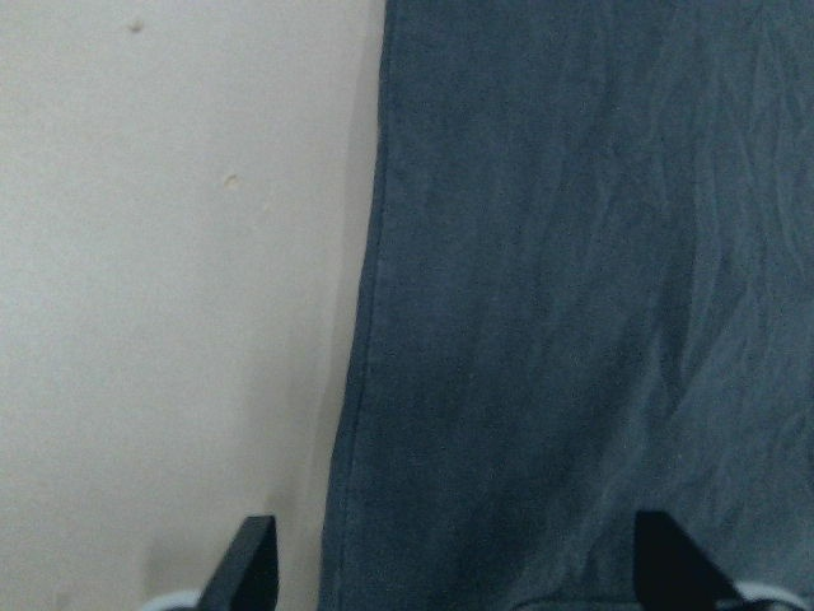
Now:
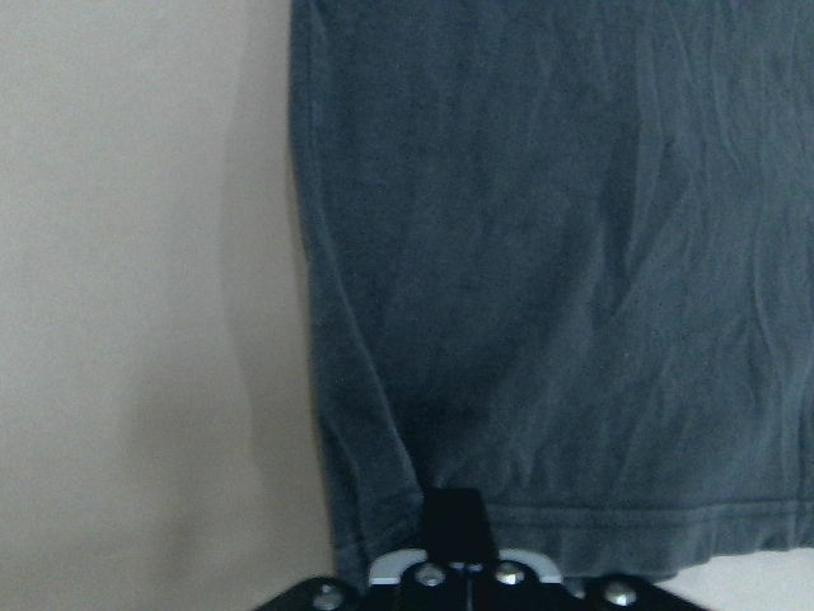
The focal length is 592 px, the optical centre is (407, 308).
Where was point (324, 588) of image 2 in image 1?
on the gripper
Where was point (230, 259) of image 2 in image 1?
[284, 404]
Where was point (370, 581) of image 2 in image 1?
out of view
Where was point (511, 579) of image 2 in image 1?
out of view
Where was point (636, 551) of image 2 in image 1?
out of view
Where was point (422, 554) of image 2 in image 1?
out of view
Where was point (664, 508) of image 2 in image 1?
out of view
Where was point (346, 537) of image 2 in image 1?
out of view
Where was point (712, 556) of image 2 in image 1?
out of view
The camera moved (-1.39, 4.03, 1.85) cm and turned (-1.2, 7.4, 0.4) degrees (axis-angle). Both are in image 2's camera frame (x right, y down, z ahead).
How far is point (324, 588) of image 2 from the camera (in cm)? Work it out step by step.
Match in image 1: it moves with the camera, so can't triangulate
Estimated depth: about 10.4 cm
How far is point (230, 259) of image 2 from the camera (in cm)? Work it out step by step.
Match in image 1: (284, 404)
Lens distortion: small
Corrected for the turn = (284, 404) rotated by (1.2, -7.4, -0.4) degrees = (203, 396)
Parallax in y = 396 - 259 = 137 px
Pixels from centre = 396 - 308 = 88 px
Depth = (focal length * move down - pixels from centre * move ahead) / parallax = (592 * 4.03 - 88 * 1.85) / 137 = (2385.76 - 162.8) / 137 = 2222.96 / 137 = 16.2 cm
